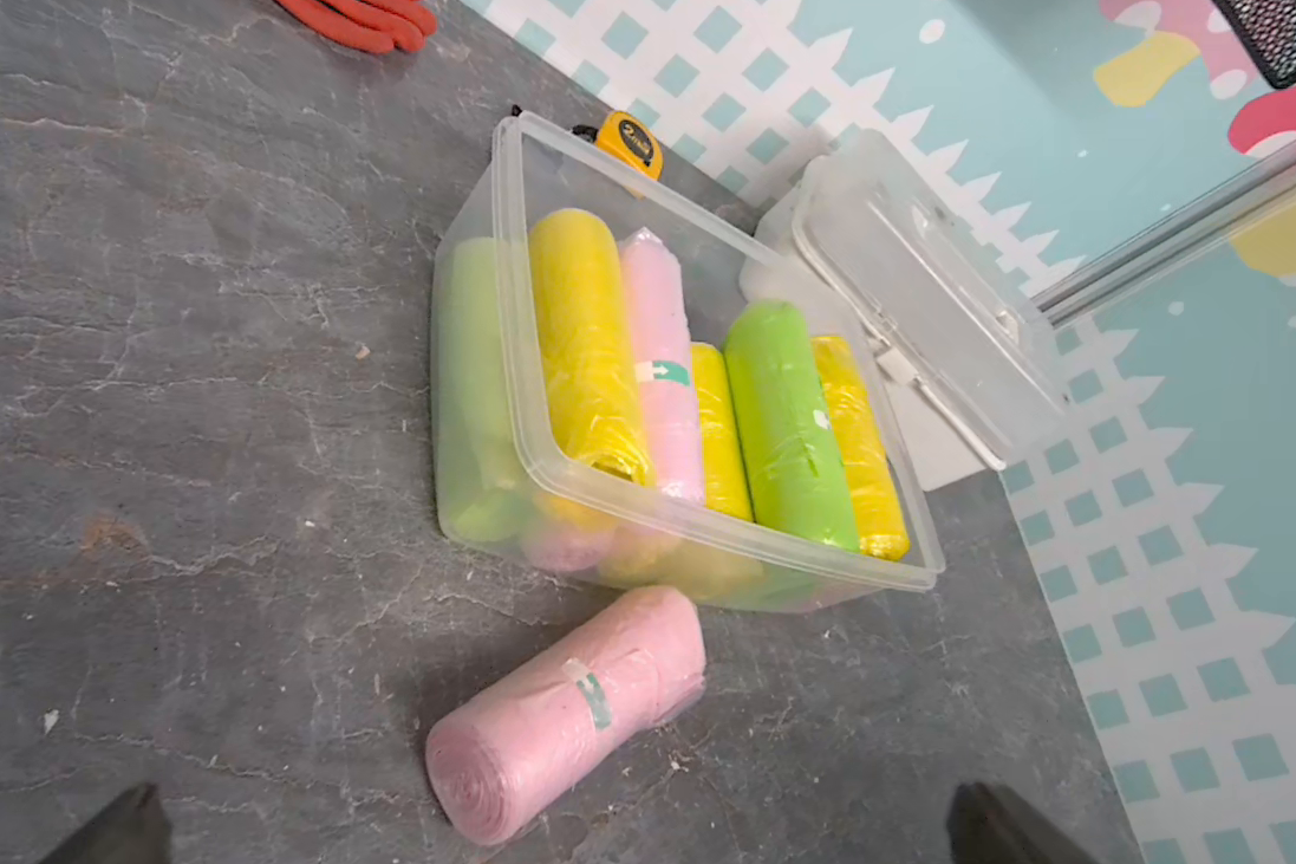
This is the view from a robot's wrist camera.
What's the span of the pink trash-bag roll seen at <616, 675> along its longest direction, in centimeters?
13.6 cm.
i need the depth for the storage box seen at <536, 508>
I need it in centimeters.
31.9 cm.
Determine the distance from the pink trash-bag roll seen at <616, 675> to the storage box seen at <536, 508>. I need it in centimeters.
7.1 cm.
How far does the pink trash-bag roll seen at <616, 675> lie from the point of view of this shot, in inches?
12.7 in.
